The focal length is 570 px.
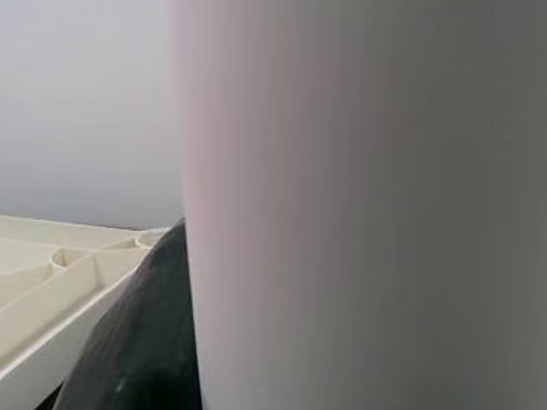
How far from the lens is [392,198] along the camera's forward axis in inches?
2.11

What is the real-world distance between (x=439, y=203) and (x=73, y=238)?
47.9cm

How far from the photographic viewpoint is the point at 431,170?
0.05 metres

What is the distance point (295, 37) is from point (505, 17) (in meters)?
0.02

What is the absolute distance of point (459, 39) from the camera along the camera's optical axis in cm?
4.7

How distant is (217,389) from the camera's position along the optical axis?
63mm

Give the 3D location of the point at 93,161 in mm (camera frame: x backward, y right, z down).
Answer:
(-564, -177, -43)

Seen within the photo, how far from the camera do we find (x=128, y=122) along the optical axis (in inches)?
21.52

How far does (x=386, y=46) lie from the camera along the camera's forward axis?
48 millimetres

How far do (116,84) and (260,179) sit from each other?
518mm

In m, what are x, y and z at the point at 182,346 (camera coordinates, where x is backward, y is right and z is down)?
(-0.063, -0.010, 0.015)

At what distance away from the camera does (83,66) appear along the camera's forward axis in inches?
21.38

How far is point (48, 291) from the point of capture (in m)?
0.36

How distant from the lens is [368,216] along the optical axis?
0.06 m

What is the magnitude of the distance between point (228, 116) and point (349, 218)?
0.02m

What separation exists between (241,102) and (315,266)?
0.059ft

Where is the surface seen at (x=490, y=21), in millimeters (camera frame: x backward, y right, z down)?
(-46, 19, -16)
